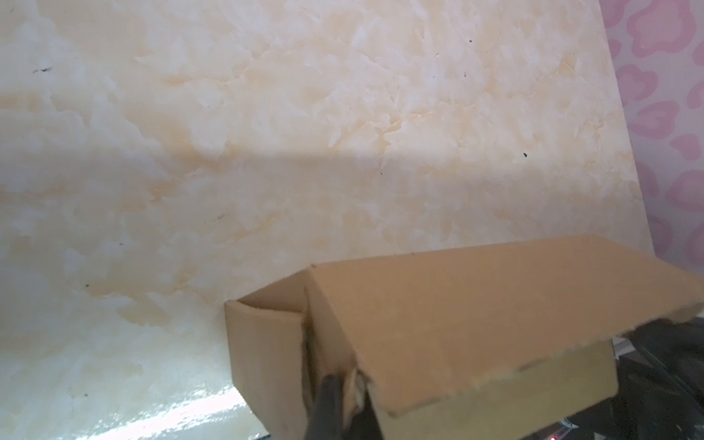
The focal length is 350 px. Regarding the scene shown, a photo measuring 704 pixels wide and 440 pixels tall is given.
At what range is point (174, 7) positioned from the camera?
0.232 m

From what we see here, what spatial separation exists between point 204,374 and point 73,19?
0.225 m

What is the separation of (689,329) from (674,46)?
576 millimetres

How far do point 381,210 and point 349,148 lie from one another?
2.20 inches

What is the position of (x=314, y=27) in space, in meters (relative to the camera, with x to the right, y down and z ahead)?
(-0.032, -0.152, 0.281)

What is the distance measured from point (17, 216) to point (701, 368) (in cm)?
33.1

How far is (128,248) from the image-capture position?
0.685 feet

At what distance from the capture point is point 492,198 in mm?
356

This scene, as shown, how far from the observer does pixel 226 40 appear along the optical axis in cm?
24.6

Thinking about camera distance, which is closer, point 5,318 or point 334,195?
point 5,318

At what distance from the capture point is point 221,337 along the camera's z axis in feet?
0.751

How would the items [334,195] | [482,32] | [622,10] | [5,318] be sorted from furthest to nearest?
[622,10] > [482,32] > [334,195] > [5,318]

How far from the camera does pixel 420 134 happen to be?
322 millimetres

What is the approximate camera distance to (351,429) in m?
0.077

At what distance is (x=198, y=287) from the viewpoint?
0.225 metres

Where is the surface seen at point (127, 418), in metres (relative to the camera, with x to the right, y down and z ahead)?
(-0.130, 0.107, 0.203)

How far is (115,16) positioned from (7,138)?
0.312 ft

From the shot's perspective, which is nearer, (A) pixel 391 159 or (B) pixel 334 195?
(B) pixel 334 195

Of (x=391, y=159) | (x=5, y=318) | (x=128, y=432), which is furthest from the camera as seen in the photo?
(x=391, y=159)

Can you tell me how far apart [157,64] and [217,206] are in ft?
0.322

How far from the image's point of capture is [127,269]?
0.208 m

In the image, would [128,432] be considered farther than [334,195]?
No

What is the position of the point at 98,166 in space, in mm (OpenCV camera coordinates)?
(-155, -31, 205)
